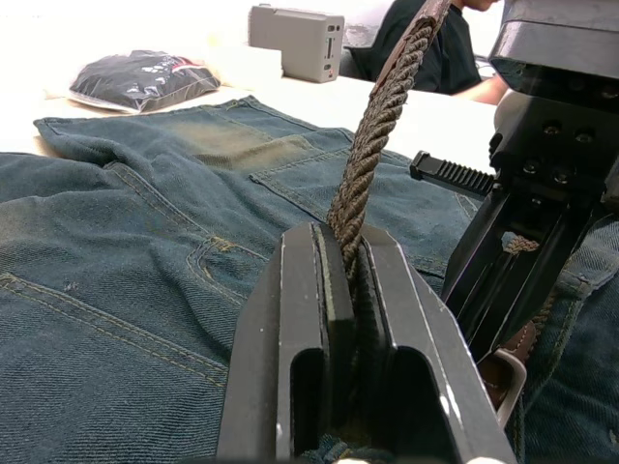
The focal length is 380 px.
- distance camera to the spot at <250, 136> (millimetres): 447
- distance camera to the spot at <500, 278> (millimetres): 133
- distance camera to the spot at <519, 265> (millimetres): 132
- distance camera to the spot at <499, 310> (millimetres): 129
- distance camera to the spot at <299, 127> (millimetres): 500
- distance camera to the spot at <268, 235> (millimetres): 253
